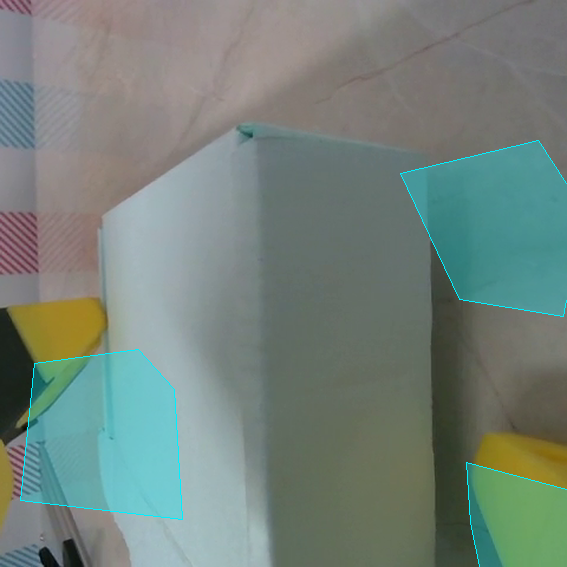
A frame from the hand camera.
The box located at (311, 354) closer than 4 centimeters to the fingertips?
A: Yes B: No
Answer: A
